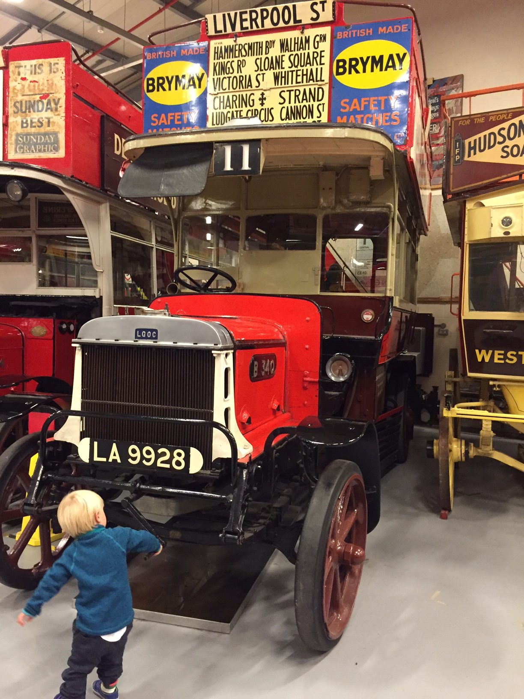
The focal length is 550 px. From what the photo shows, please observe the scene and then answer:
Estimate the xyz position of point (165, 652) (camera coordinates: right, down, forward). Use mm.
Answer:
(-414, 1305, 2355)

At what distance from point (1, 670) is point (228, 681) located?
0.93 metres

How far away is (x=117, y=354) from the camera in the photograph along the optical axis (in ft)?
7.93

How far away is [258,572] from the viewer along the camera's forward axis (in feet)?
10.1

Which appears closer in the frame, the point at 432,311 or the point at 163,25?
the point at 432,311

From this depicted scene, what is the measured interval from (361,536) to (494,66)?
8199mm

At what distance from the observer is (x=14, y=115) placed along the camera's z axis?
5004 mm

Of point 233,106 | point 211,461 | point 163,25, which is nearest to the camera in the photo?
point 211,461

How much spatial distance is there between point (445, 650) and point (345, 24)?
4388 mm

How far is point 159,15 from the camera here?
10.2 meters

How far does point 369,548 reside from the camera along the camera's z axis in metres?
3.47

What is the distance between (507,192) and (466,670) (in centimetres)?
307

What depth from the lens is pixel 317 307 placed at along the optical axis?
320 centimetres

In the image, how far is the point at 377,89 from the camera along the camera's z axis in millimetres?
4285

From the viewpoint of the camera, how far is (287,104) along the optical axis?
4.49 metres

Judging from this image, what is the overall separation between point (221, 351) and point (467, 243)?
2.58m

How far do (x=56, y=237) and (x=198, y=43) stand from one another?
6.86 feet

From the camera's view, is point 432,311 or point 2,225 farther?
point 432,311

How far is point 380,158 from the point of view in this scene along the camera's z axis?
11.8ft

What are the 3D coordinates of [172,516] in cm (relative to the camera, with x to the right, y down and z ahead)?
(-38, 72, 235)

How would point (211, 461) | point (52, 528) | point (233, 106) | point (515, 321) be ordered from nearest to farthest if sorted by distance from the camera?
point (211, 461)
point (52, 528)
point (515, 321)
point (233, 106)

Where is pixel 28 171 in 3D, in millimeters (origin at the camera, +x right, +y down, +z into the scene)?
(-1860, -1416, 4363)
